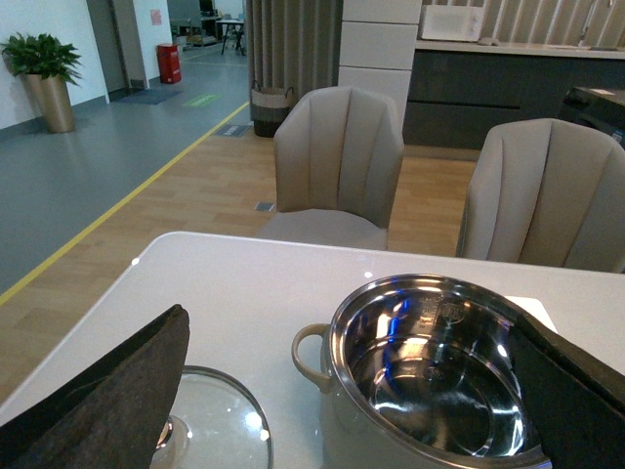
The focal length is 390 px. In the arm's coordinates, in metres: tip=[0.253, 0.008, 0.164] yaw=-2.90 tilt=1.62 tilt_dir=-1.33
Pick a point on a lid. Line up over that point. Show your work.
Lid: pixel (216, 429)
Where the gripper would land: below the image
Error right in the image ≈ -0.108 m
Error up in the image ≈ 0.220 m
Image right, in the arm's axes = (cos(yaw), sin(yaw)) = (cos(-2.90), sin(-2.90)) = (-0.971, -0.239)
Image up, in the arm's axes = (-sin(yaw), cos(yaw)) = (0.239, -0.971)
Move = error right × image right + error up × image up = -0.108 × (-0.971, -0.239) + 0.220 × (0.239, -0.971) = (0.157, -0.188) m
New position = tip + move = (0.253, 0.008) + (0.157, -0.188) = (0.410, -0.180) m
Distance to move = √(0.157² + (-0.188)²) = 0.245 m
Lined up already (within 0.02 m)? 0.245 ≥ 0.02, so no
